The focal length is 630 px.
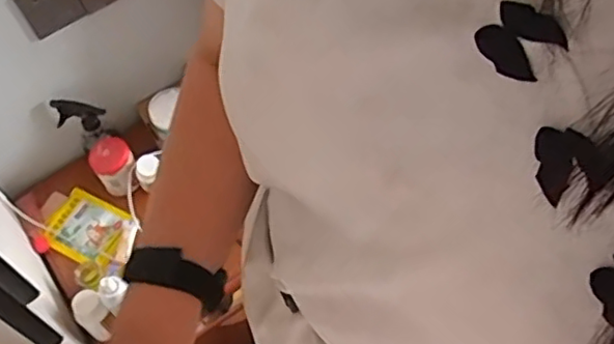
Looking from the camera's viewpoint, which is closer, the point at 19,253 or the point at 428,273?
the point at 428,273

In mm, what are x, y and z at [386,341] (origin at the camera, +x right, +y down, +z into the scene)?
(37, 80, 295)

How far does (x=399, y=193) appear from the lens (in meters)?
0.242

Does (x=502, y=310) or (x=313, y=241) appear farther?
(x=313, y=241)

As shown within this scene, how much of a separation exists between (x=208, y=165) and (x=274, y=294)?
4.21 inches

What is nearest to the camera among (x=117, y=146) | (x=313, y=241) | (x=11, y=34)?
(x=313, y=241)

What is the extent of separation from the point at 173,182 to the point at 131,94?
748mm

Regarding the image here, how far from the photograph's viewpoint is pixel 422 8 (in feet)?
0.676

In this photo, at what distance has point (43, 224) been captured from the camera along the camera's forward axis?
1085 millimetres

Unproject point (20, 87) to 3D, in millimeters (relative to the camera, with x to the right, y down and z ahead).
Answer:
(-452, -133, 986)

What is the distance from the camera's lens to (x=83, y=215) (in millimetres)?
1095

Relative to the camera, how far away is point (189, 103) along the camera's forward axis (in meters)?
0.449

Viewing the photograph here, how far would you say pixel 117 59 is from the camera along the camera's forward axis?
107.4 cm

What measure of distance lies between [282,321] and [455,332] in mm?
238

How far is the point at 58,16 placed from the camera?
943 mm

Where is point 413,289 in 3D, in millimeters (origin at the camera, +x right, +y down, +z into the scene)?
(43, 48, 253)

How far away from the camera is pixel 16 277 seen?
72.0cm

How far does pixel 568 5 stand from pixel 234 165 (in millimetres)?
302

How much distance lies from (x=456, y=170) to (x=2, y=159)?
99.7cm

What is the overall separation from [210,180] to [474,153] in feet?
0.848

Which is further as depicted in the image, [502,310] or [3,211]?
[3,211]

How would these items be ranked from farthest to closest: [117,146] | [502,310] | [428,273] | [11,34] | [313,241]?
[117,146], [11,34], [313,241], [428,273], [502,310]

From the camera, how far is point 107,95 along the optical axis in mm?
1104
